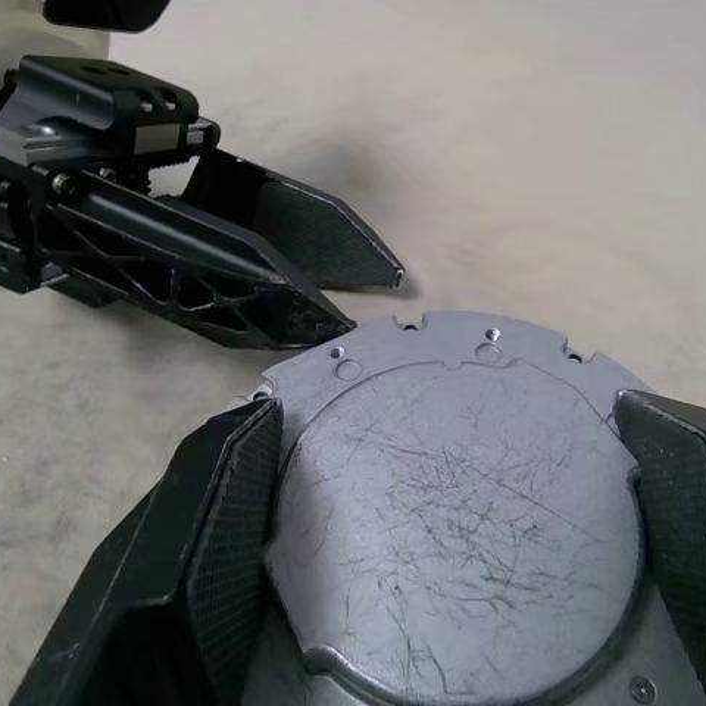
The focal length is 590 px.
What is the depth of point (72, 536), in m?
0.121
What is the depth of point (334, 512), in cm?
8.8
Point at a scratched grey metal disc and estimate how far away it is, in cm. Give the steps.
Position in the image: (455, 552)
Edges: (277, 507), (636, 510)
Size in the image = √((636 - 277)² + (510 - 507)²) = 359 px
True size ≈ 5.4 cm
Distance from the camera = focal length · true size / size in the image = 590 · 5.4 / 359 = 8.9 cm
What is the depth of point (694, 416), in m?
0.082
